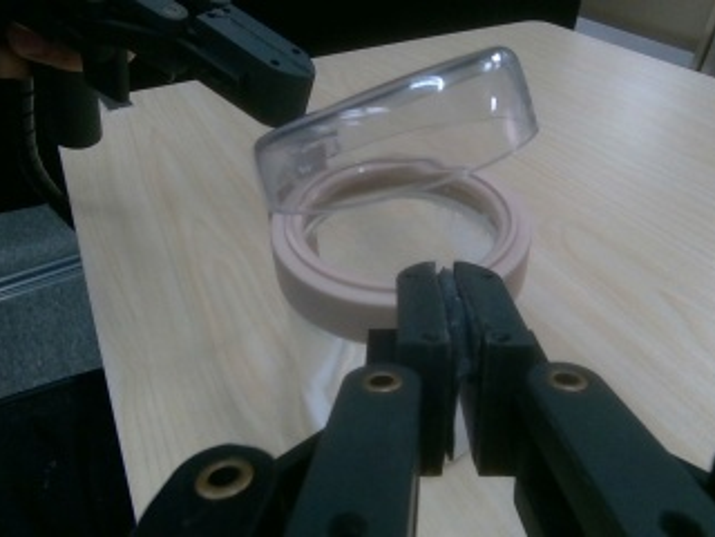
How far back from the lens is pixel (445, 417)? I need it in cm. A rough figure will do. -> Its depth is about 8 cm.
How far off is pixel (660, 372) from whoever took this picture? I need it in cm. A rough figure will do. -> Estimated at 21 cm.
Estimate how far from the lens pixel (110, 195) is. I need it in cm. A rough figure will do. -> 34 cm, roughly.
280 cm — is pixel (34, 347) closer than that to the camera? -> Yes
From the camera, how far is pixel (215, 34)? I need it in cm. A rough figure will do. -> Approximately 16 cm.
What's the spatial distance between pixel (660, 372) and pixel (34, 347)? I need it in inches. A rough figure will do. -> Looks like 52 in.
